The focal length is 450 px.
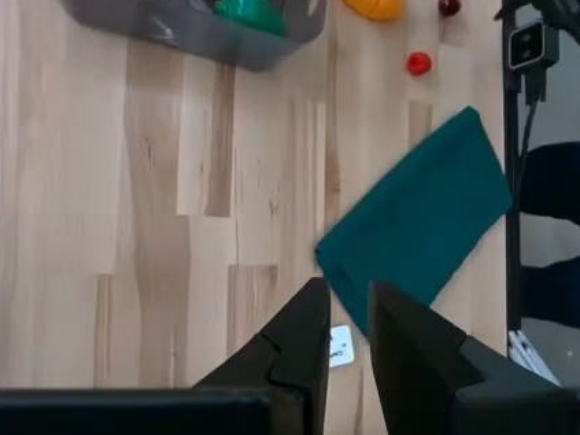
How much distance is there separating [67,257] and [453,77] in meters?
0.414

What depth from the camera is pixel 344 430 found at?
0.403 metres

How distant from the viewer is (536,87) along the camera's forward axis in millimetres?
476

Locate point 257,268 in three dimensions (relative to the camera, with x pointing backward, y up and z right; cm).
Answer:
(-38.6, -4.4, -2.8)

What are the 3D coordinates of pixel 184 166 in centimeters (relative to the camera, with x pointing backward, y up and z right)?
(-37.1, 4.2, -8.6)

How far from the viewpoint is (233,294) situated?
377 millimetres

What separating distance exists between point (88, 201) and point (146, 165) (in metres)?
0.051

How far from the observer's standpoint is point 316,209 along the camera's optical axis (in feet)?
1.344

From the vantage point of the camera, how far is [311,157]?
0.412 m

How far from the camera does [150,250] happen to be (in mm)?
357

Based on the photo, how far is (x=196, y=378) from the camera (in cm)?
36.2

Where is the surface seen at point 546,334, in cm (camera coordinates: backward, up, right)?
(-158.6, -43.4, 95.4)

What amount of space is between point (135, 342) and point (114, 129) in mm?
166

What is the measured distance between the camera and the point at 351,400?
0.407m

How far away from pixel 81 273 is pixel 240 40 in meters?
0.212

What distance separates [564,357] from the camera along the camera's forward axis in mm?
1612

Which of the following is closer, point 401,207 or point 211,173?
point 211,173

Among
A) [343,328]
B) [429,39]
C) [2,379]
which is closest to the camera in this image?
[2,379]

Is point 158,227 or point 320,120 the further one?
point 320,120

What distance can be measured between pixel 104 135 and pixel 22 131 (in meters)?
0.055

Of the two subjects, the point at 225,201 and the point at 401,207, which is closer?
the point at 225,201

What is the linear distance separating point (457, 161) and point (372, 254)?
142mm

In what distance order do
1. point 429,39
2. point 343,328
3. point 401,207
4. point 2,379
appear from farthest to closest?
point 429,39 > point 401,207 > point 343,328 > point 2,379
